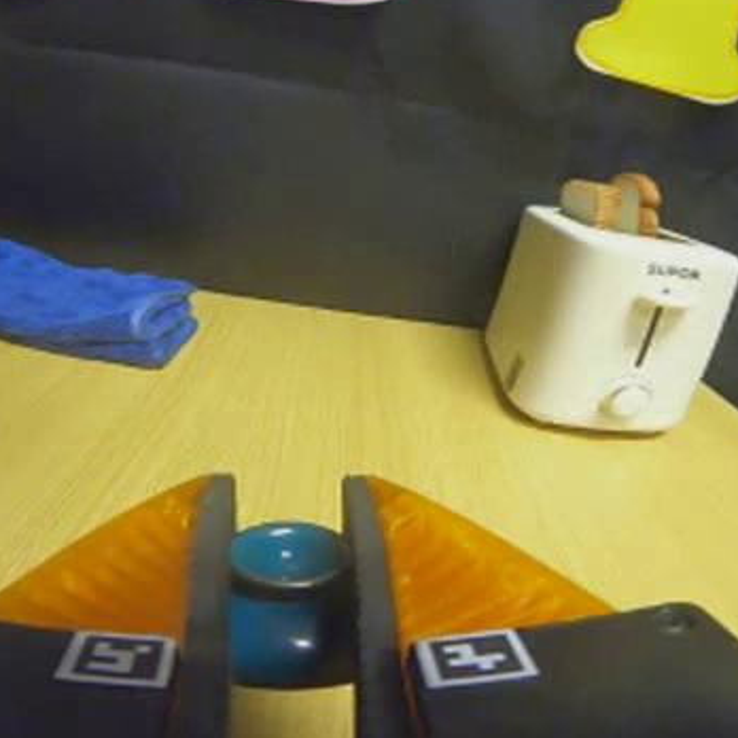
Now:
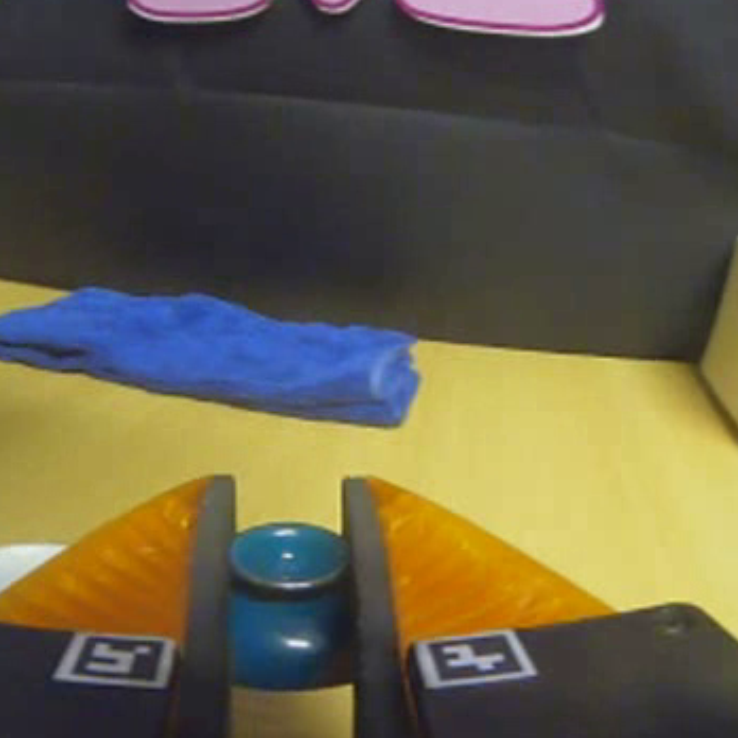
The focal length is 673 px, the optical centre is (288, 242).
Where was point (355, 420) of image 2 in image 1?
[116, 359]
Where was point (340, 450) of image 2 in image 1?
[101, 391]
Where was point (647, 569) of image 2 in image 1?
hidden
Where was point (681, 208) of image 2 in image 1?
[467, 176]
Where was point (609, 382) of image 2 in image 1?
[379, 340]
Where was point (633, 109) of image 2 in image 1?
[423, 79]
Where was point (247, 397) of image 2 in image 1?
[19, 333]
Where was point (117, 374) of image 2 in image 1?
out of view
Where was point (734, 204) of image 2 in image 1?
[525, 175]
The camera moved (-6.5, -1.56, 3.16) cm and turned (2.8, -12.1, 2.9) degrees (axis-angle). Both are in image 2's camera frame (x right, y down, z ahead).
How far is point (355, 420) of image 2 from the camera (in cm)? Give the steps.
In image 1: (116, 359)
Lens distortion: too large to triangulate
Depth ≈ 45.5 cm
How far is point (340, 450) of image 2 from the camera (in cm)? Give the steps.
In image 1: (101, 391)
Lens distortion: too large to triangulate
Depth ≈ 41.4 cm
